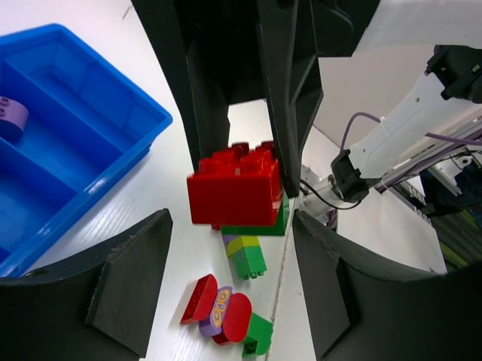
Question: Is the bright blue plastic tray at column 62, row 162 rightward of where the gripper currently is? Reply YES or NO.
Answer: NO.

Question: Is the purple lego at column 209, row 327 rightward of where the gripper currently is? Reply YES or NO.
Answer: NO.

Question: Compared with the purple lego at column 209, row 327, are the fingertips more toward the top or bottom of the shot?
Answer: Top.

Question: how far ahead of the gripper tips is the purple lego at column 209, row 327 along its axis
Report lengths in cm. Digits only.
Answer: 1.3

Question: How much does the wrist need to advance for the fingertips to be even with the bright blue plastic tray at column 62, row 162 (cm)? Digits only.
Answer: 18.5

